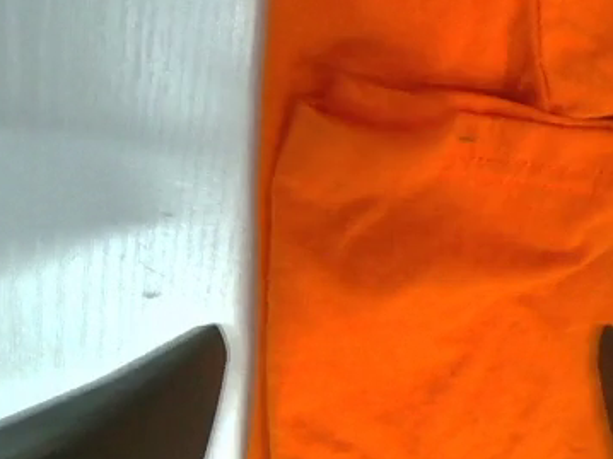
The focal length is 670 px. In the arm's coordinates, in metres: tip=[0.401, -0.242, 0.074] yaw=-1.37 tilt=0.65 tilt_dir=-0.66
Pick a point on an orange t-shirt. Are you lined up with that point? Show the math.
Orange t-shirt: pixel (497, 234)
Where the gripper would land if lowered vertically: (325, 271)
Offset right in the image ≈ 0.060 m
Offset up in the image ≈ -0.003 m
Image right, in the arm's axes = (cos(yaw), sin(yaw)) = (cos(-1.37), sin(-1.37)) = (0.199, -0.980)
Image up, in the arm's axes = (-sin(yaw), cos(yaw)) = (0.980, 0.199)
Move = offset right * image right + offset up * image up = 0.060 * (0.199, -0.980) + (-0.003) * (0.980, 0.199) = (0.009, -0.059) m
Goal = tip + move = (0.401, -0.242) + (0.009, -0.059) = (0.410, -0.301) m
Length of the move = sqrt(0.009^2 + (-0.059)^2) = 0.060 m
Lined up (within 0.02 m)? 0.060 >= 0.02, so no
